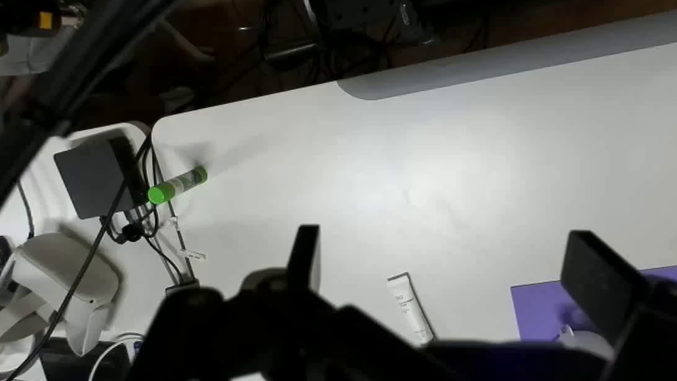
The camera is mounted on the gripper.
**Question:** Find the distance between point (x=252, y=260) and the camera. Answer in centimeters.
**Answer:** 72.4

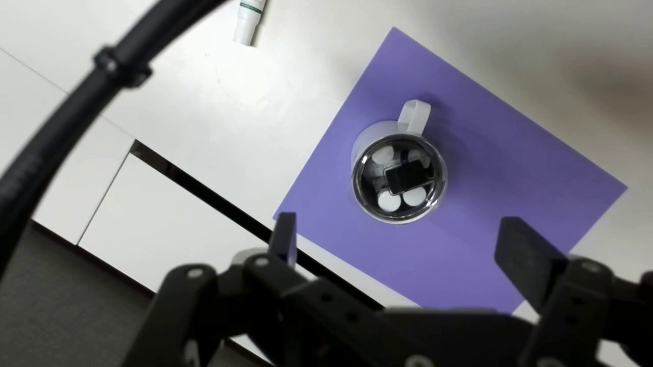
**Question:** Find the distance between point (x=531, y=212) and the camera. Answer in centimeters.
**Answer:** 44.1

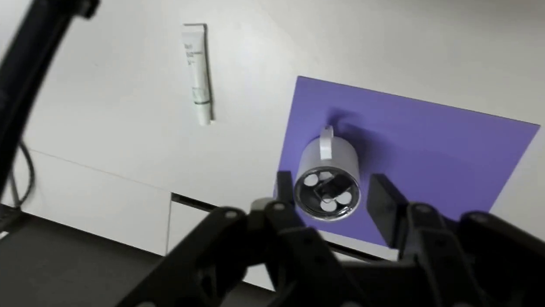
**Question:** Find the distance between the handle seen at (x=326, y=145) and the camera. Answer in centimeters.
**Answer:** 39.5

